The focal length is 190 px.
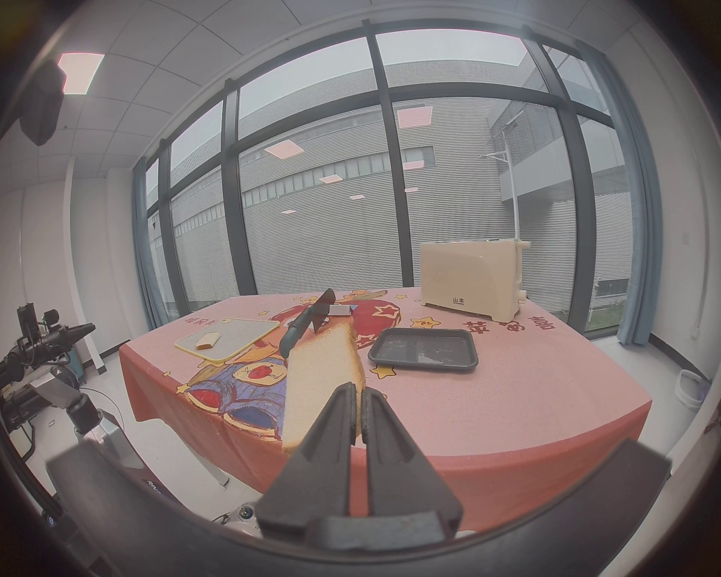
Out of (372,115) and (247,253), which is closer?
(372,115)

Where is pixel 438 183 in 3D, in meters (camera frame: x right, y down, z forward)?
(0.532, -0.723, 1.182)

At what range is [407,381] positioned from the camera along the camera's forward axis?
0.790ft

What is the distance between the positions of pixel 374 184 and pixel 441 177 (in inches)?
18.65

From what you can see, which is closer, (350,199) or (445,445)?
(445,445)

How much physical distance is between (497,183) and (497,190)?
2.04 inches

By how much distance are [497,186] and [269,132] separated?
1858 millimetres

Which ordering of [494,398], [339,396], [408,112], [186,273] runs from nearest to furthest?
[339,396] < [494,398] < [408,112] < [186,273]

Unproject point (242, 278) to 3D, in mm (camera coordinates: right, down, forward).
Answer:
(-1115, -101, 1697)

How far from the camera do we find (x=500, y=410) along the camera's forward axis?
164 mm

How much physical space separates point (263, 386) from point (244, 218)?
1.914m

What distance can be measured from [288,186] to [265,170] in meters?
0.316

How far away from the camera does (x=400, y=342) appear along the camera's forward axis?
33.4 centimetres

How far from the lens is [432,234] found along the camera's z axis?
1.282 m

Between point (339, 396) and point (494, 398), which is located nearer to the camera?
point (339, 396)

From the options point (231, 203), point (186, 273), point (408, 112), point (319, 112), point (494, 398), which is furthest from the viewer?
point (186, 273)

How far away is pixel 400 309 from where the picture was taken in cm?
50.1

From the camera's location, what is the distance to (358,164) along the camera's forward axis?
4.305 feet

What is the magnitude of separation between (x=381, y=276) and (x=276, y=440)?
4.518 feet

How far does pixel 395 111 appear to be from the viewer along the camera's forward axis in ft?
3.598

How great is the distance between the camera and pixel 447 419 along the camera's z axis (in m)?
0.172

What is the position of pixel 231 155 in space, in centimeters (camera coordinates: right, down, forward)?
(-122.8, -127.4, 143.1)

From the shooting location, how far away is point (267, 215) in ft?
5.275
